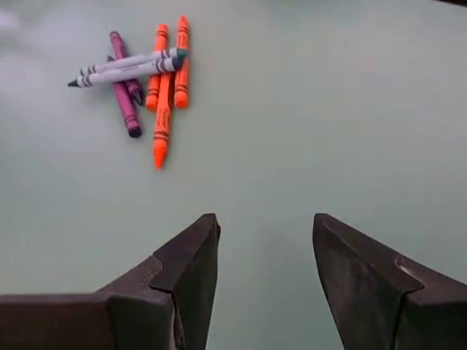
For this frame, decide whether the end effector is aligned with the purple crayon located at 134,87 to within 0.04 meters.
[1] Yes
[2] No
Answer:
[2]
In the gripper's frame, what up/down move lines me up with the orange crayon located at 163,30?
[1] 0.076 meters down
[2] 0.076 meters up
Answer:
[2]
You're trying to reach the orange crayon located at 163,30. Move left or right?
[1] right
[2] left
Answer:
[2]
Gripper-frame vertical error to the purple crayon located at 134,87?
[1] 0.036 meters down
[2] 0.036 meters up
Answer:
[2]
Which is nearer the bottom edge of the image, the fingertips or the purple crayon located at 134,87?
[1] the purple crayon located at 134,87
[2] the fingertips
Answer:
[2]
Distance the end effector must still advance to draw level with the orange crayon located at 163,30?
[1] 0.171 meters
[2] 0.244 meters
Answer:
[1]
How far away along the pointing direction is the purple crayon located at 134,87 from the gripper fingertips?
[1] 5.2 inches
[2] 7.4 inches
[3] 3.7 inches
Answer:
[1]
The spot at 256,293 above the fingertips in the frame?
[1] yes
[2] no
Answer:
[2]
